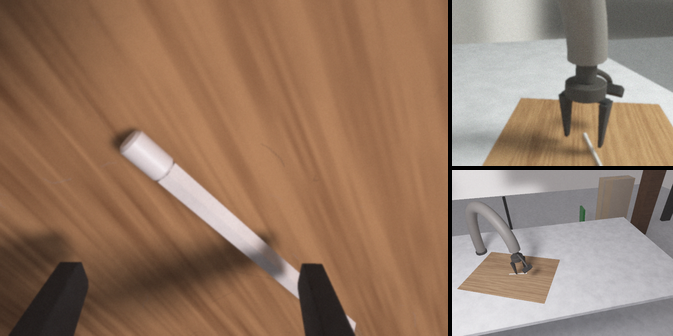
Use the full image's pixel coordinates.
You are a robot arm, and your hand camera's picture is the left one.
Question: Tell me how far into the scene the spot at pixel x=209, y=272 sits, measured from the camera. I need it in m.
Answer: Approx. 0.143 meters.

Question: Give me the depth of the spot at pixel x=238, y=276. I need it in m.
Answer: Approx. 0.144 meters.

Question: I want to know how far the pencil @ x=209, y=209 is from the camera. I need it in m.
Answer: Approx. 0.112 meters.

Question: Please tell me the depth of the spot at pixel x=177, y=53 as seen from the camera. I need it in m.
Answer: Approx. 0.092 meters.

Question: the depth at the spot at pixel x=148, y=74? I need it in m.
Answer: Approx. 0.096 meters.

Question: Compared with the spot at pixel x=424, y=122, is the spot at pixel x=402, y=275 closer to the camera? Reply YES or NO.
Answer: NO.

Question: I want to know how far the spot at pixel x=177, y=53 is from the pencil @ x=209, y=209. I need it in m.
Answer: Approx. 0.049 meters.

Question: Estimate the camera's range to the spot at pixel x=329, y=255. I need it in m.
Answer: Approx. 0.136 meters.

